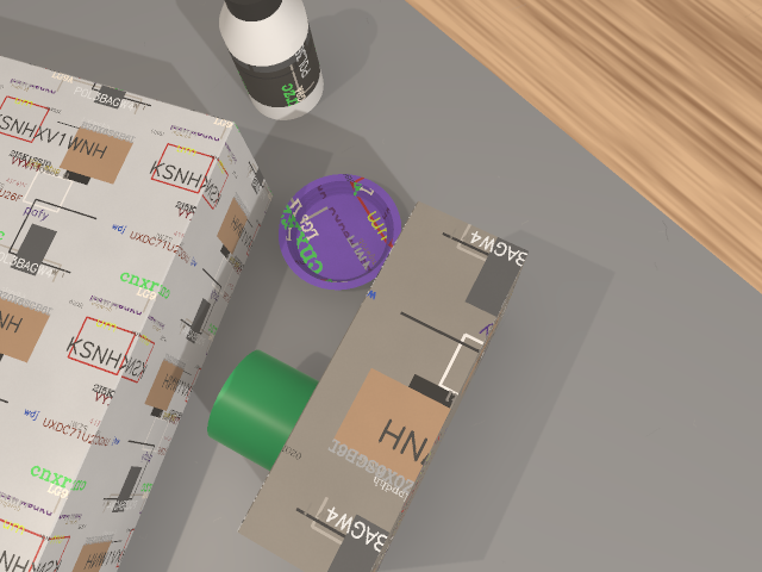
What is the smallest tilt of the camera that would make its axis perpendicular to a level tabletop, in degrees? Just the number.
17
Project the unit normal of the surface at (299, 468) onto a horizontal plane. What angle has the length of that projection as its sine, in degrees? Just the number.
0
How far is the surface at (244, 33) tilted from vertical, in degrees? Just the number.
29
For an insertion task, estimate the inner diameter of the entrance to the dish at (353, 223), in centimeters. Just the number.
6.1
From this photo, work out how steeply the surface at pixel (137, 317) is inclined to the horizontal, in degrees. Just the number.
1
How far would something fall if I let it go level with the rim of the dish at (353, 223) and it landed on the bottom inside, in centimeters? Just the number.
0.9
